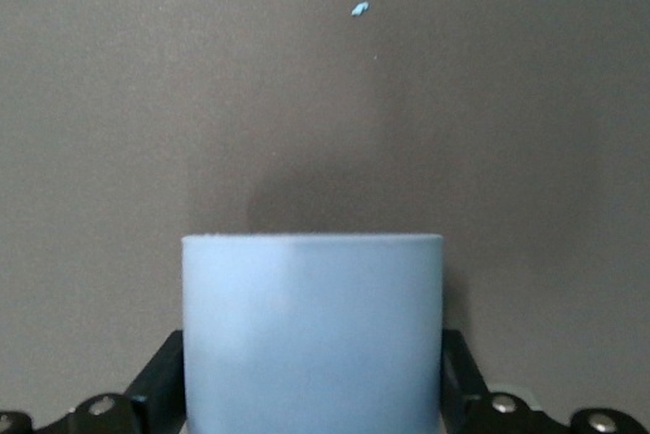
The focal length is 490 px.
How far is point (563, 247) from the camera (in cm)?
18.6
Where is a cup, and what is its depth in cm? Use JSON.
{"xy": [314, 328], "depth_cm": 10.8}
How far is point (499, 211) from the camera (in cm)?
18.7
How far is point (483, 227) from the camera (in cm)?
18.6
